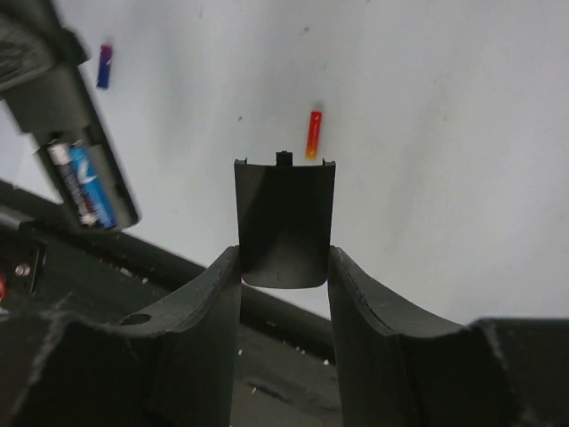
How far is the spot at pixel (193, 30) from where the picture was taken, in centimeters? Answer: about 33.1 centimeters
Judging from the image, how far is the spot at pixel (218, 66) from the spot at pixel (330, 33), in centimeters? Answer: about 10.9 centimeters
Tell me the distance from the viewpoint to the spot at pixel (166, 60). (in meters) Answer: about 0.341 meters
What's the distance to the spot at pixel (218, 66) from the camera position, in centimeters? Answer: about 33.0 centimeters
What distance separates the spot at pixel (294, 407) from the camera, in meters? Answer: about 0.358 meters
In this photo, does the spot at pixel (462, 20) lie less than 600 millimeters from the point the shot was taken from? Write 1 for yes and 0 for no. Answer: 1
